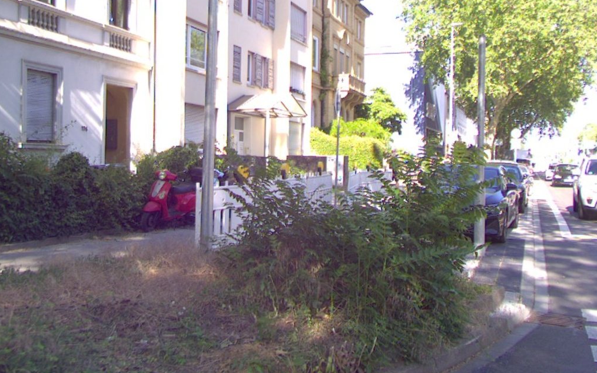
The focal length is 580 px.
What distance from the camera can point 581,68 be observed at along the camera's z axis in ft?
143

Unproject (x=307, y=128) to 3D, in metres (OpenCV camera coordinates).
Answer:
(0.42, -2.90, 30.50)

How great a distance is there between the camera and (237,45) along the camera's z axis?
2417 cm

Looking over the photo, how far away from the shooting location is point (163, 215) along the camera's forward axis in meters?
11.0

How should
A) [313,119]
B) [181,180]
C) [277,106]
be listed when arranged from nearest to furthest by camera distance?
[181,180]
[277,106]
[313,119]

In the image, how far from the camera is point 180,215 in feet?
37.4

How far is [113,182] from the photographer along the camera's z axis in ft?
33.6

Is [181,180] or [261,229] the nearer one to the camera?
[261,229]

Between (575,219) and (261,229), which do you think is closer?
(261,229)

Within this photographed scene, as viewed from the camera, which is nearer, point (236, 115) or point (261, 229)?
point (261, 229)

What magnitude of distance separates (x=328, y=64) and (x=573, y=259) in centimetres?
2697

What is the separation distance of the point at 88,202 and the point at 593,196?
1285 centimetres

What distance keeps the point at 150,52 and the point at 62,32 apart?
4.09 metres

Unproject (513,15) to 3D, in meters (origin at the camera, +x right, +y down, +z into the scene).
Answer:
(14.31, -11.16, 41.02)

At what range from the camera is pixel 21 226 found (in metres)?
8.47

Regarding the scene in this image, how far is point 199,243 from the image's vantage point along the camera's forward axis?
26.1 feet

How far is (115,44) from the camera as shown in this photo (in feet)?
55.9

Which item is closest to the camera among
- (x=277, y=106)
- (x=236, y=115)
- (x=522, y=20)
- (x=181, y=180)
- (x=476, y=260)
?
(x=476, y=260)

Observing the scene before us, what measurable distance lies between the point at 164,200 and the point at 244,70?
14.8 m

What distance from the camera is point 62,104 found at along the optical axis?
14.9 metres

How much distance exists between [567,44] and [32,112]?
39.4m

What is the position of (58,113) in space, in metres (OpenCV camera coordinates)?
(-6.39, -1.85, 14.85)

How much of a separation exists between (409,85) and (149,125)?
52.4 m
